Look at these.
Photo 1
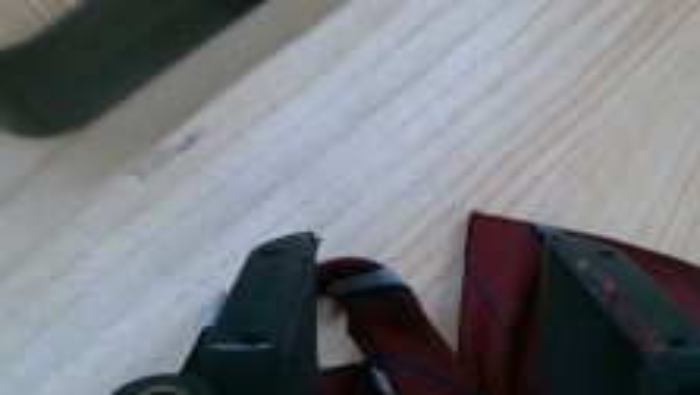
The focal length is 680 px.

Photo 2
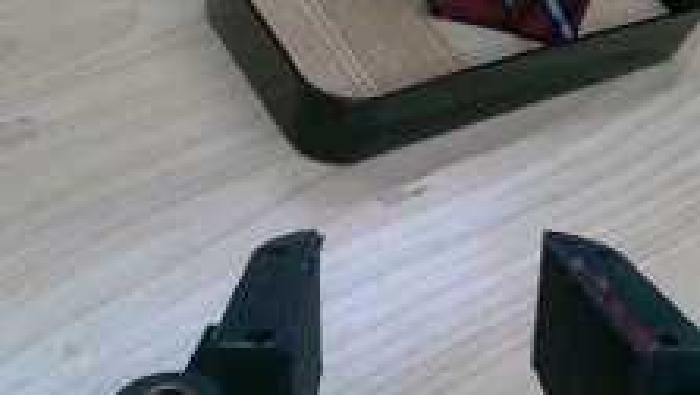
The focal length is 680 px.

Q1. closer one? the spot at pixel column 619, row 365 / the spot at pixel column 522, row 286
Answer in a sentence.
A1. I'd say the spot at pixel column 619, row 365.

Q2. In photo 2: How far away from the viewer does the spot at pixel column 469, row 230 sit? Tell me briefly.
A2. Looks like 223 mm.

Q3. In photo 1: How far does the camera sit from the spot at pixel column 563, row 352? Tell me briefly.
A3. Somewhere near 90 mm.

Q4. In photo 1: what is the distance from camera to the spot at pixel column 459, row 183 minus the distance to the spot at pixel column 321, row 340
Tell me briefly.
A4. Around 27 mm deeper.

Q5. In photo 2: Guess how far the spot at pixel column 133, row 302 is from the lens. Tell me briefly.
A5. Around 184 mm.

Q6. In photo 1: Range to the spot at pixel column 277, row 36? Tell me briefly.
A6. Roughly 168 mm.

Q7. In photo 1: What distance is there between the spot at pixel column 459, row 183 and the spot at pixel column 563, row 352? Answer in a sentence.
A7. I'd say 67 mm.

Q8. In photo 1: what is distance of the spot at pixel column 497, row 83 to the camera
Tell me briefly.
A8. Estimated at 163 mm.

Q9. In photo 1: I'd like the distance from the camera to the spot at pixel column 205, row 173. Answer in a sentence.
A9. It's roughly 152 mm from the lens.

